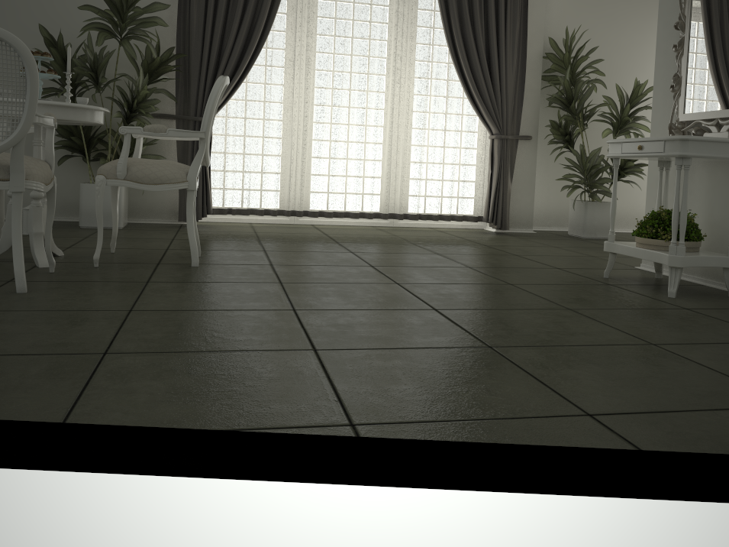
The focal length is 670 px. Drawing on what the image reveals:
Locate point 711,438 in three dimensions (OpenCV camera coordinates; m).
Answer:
(0.78, 0.37, 1.55)

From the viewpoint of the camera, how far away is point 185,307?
2.67 metres

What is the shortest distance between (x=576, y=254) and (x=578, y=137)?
2.49m

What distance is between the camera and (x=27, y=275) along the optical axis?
126 inches

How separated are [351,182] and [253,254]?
227 cm

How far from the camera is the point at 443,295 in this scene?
316cm

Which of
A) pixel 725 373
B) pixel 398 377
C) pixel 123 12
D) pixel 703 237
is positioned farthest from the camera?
pixel 123 12

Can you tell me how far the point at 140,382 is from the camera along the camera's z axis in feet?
5.81

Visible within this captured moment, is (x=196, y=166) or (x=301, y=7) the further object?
(x=301, y=7)

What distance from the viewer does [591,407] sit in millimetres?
1724

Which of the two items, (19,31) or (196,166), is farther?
(19,31)

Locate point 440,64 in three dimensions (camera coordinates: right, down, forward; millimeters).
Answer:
(728, -2005, 6318)

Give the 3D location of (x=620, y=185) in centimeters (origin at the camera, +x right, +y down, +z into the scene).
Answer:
(281, -96, 728)

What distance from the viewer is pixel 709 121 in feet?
12.1

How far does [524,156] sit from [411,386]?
528cm

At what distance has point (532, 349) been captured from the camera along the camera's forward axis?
88.9 inches

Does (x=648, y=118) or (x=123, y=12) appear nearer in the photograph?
(x=123, y=12)

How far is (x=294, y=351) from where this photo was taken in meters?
2.11

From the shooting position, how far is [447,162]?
6490mm

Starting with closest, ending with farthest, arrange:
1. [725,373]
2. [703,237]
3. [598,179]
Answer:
1. [725,373]
2. [703,237]
3. [598,179]

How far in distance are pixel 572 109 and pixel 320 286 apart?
4.02 m

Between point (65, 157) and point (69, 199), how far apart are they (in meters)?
0.44

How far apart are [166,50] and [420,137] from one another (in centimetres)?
242
